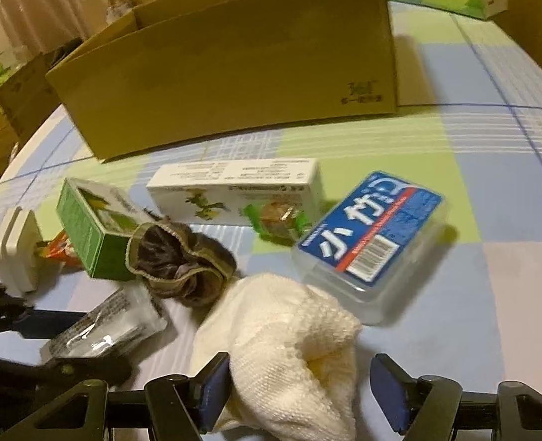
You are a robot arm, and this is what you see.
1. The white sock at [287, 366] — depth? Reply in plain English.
The white sock at [287, 366] sits about 111 millimeters away.
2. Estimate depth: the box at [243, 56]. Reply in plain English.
Roughly 295 millimeters.
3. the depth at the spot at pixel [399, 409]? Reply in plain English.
The camera is 90 millimeters from the spot at pixel [399, 409].
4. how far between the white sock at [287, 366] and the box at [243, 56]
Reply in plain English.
262 millimeters
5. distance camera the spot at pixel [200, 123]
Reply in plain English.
Its depth is about 353 millimeters.
